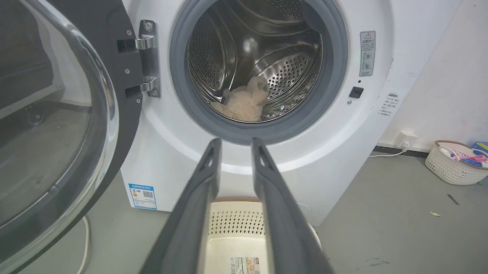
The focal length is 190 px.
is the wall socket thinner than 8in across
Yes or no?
yes
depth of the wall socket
Maybe 40.5in.
